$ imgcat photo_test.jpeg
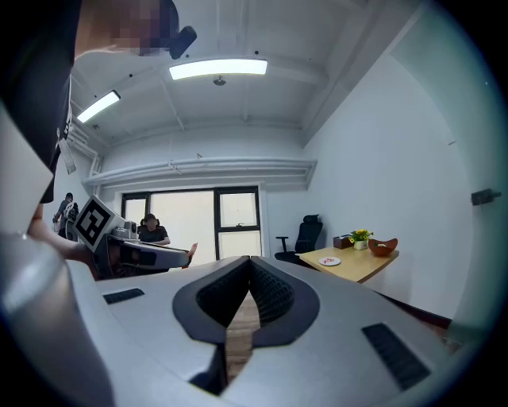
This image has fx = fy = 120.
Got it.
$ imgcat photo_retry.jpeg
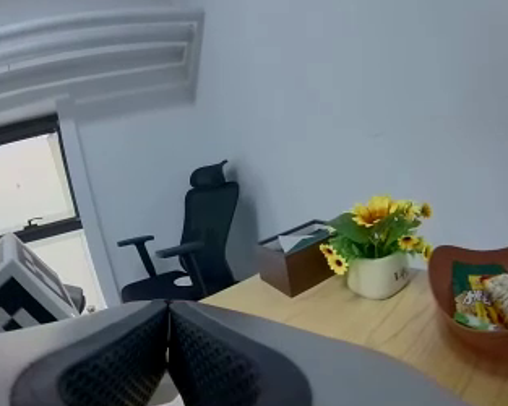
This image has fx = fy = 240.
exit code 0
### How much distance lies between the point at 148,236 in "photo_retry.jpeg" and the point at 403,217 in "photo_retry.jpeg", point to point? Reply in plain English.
distance from the point at 148,236 in "photo_retry.jpeg" to the point at 403,217 in "photo_retry.jpeg" is roughly 4.6 feet

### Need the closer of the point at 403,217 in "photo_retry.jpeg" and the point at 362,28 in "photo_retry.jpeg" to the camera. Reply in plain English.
The point at 403,217 in "photo_retry.jpeg" and the point at 362,28 in "photo_retry.jpeg" differ in depth, and the closer of them is the point at 403,217 in "photo_retry.jpeg".

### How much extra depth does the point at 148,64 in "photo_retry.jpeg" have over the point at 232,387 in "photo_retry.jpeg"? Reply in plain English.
The depth gap between the point at 232,387 in "photo_retry.jpeg" and the farther point at 148,64 in "photo_retry.jpeg" is 5.0 feet.

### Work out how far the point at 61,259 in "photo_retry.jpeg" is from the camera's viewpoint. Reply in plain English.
The point at 61,259 in "photo_retry.jpeg" lies at roughly 4.9 feet from the camera.

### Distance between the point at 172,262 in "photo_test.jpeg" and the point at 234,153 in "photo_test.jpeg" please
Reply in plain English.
The real-world distance between the point at 172,262 in "photo_test.jpeg" and the point at 234,153 in "photo_test.jpeg" is approximately 7.8 feet.

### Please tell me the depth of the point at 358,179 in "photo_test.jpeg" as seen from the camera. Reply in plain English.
The point at 358,179 in "photo_test.jpeg" sits 3.9 feet from the camera.

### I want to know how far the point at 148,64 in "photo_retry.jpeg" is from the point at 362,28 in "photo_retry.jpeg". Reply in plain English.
Going straight from the point at 148,64 in "photo_retry.jpeg" to the point at 362,28 in "photo_retry.jpeg" covers 5.1 feet.

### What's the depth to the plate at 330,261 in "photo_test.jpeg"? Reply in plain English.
The plate at 330,261 in "photo_test.jpeg" appears at a camera distance of 2.3 feet.

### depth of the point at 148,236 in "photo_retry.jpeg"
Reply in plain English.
The camera is separated from the point at 148,236 in "photo_retry.jpeg" by 4.8 feet.

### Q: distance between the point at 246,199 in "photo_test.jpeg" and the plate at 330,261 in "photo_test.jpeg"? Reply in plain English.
The distance from the point at 246,199 in "photo_test.jpeg" to the plate at 330,261 in "photo_test.jpeg" is 6.8 feet.

